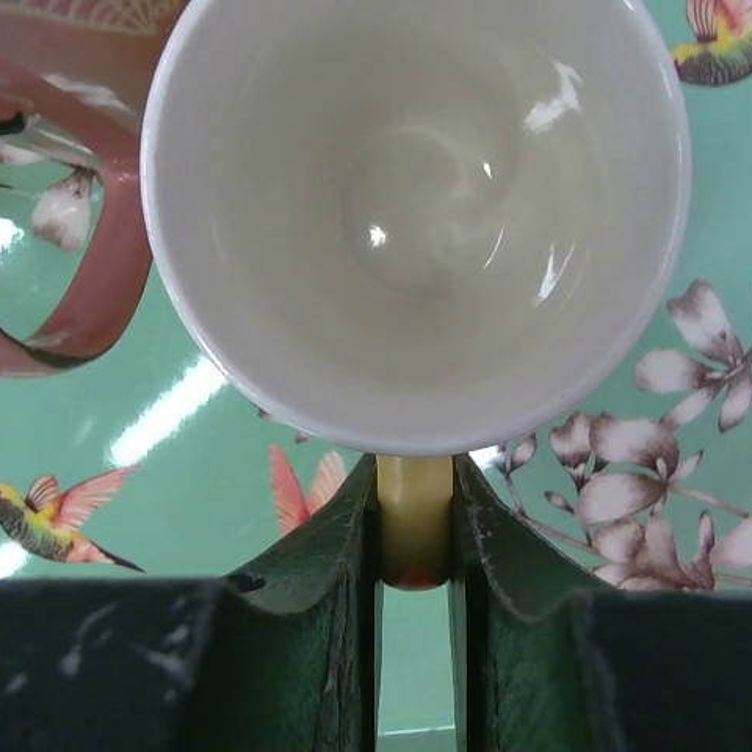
Should a planner that only sees the right half of the picture be able to grasp the pink ghost-print mug @ 50,69?
No
Would a small rightward step of the gripper, as seen by the wrist camera, shrink its side-to-side gap to the pink ghost-print mug @ 50,69?
No
